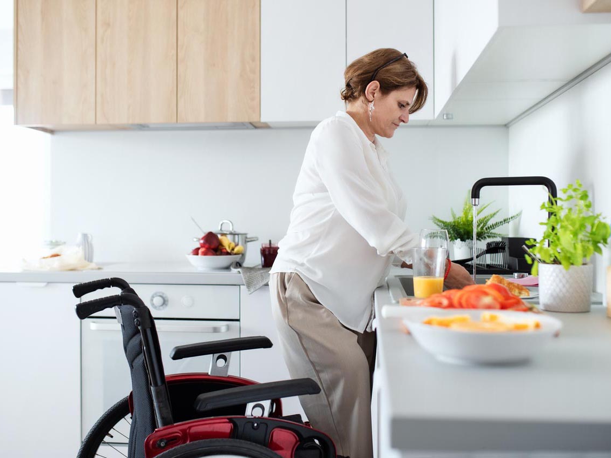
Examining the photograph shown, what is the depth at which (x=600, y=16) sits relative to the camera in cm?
117

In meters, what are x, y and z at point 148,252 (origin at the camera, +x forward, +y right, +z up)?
(2.87, -0.79, -0.12)

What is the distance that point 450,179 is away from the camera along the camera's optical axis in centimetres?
275

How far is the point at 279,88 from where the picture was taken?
248cm

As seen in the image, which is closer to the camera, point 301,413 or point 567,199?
point 567,199

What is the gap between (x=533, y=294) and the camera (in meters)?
1.43

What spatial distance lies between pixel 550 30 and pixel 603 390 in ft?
2.75

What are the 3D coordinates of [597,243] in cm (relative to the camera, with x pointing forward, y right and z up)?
(112, 56, -3)

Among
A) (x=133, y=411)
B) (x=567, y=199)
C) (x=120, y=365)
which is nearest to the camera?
(x=567, y=199)

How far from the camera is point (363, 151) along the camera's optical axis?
160 centimetres

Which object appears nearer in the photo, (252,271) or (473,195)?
(473,195)

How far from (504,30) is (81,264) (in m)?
1.87

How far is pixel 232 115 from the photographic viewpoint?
8.18 ft

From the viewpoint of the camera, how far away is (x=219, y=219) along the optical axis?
2.83 m

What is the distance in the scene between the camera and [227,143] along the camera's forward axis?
2.83 metres

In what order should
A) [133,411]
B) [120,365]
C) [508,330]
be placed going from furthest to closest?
[120,365] → [133,411] → [508,330]

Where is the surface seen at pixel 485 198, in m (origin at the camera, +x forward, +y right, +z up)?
(2.72, 0.84, 0.14)

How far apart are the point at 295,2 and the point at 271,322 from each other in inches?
53.5

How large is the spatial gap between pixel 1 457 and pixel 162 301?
0.94 m

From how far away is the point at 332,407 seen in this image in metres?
1.56

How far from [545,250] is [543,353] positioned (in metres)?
0.42

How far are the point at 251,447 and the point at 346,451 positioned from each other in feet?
1.87

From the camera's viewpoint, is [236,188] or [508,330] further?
[236,188]
